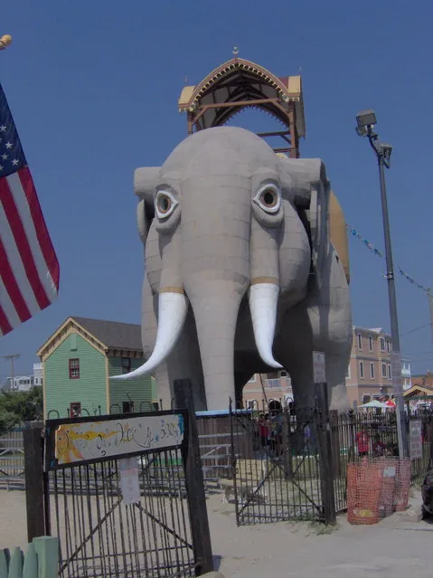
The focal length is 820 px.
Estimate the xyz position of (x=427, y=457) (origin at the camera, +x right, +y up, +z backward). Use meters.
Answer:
(3.91, -3.12, -15.16)

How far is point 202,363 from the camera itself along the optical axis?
14766 mm

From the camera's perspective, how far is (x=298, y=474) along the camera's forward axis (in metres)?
12.5

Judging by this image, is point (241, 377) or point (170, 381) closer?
point (170, 381)

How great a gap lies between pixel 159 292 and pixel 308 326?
11.4 feet

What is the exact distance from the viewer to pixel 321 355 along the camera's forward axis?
12.1 meters

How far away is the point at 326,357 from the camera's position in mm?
17312

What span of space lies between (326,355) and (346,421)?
5.40 meters

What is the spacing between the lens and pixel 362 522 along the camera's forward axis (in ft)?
34.0

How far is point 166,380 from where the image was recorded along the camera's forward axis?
1634 centimetres

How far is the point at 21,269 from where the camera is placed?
6973 mm

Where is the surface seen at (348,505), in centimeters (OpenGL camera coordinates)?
(172, -281, -1062)

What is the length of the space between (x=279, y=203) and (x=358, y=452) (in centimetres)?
489

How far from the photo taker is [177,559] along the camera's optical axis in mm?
7391

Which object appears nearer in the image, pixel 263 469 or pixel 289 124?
pixel 263 469

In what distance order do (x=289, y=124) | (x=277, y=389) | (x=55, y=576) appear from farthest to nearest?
(x=277, y=389)
(x=289, y=124)
(x=55, y=576)

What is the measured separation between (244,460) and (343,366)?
534 cm

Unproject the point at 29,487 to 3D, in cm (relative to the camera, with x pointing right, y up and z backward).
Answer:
(-136, -145, -593)

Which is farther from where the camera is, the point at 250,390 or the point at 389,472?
the point at 250,390

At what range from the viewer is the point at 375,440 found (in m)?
13.8

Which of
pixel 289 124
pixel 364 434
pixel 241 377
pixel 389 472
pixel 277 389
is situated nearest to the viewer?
pixel 389 472

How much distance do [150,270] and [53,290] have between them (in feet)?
28.0

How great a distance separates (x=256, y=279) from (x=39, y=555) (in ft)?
31.7
